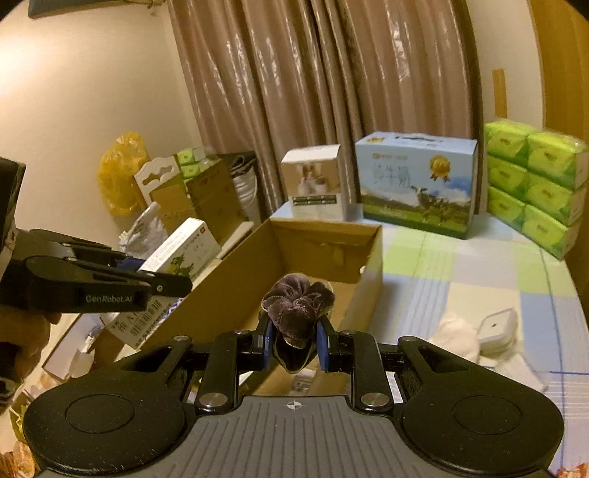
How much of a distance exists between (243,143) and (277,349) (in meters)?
1.837

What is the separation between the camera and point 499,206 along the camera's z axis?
54.4 cm

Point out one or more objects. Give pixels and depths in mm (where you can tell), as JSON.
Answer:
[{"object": "cardboard box", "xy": [368, 257]}, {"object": "scrunchie", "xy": [296, 305], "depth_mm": 133}, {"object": "medicine box", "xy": [184, 250], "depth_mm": 225}]

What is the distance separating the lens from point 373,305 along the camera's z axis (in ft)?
1.392

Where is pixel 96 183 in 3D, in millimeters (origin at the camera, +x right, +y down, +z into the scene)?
(-1169, -422, 1298)

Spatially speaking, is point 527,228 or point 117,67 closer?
point 527,228

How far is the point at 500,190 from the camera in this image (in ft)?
1.718

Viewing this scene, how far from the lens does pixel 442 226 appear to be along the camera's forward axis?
1.826ft

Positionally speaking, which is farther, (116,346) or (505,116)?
(116,346)

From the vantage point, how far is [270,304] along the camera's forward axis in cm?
13.9

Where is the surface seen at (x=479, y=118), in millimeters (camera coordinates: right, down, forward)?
(952, -694, 1046)

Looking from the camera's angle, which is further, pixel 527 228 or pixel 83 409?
pixel 527 228

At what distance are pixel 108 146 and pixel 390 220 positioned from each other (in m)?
1.621

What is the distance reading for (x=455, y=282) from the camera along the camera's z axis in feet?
1.459

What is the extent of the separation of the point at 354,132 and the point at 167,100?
1.327 m

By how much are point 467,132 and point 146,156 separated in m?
1.776

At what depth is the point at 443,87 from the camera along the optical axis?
1054 mm

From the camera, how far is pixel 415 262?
517 millimetres
